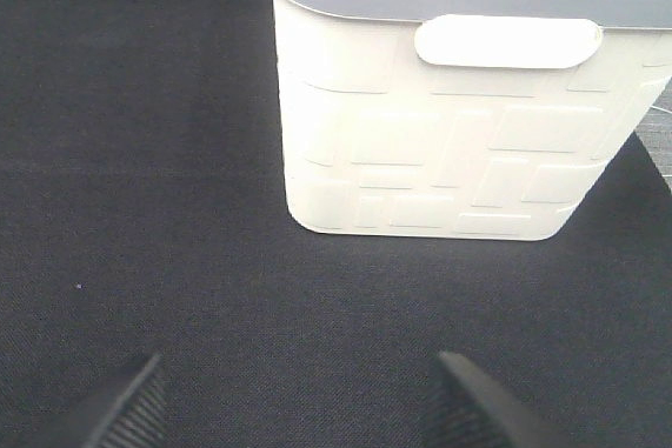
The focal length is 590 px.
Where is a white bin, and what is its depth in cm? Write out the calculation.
Pixel: (436, 146)
Edge pixels: (280, 111), (647, 111)
Span in the image = 647 - 280 = 367 px
Physical span ≈ 21.0 cm
Depth = focal length × physical span / span in the image = 590 × 21.0 / 367 = 33.8 cm
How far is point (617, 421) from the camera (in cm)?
36.1
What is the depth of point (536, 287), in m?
0.423
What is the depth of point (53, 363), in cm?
37.3
